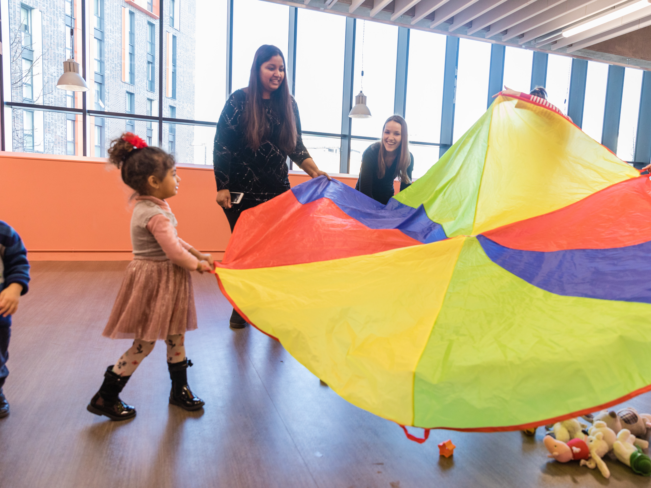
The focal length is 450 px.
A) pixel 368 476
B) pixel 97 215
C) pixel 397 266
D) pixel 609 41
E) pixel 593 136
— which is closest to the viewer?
pixel 368 476

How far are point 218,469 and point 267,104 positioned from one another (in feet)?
5.14

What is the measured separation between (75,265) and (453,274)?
3.62 meters

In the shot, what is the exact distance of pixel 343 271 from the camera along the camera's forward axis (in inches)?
57.9

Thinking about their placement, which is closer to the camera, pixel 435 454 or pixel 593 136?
pixel 435 454

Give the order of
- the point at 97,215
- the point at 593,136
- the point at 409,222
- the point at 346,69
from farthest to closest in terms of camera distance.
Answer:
the point at 593,136 > the point at 346,69 > the point at 97,215 > the point at 409,222

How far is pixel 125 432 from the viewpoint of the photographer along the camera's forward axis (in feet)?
4.47

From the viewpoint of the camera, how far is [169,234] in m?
1.35

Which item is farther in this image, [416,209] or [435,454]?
[416,209]

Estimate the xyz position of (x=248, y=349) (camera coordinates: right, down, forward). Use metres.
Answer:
(-0.36, 0.49, 2.10)

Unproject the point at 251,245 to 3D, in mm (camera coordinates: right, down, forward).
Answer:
(-293, 6, 1786)

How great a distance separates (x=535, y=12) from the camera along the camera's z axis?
14.9 ft

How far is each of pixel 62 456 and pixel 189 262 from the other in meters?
0.61

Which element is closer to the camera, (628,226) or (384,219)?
(628,226)

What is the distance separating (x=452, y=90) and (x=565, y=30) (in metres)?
2.56

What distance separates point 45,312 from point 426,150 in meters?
6.15

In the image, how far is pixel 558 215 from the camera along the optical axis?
1.66 m

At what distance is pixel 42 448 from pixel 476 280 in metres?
1.32

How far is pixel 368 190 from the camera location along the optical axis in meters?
2.63

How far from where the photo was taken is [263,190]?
2.20 meters

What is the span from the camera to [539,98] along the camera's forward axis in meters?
2.03

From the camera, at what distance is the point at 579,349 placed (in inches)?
38.7

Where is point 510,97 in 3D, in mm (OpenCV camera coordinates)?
(837, -663, 1999)
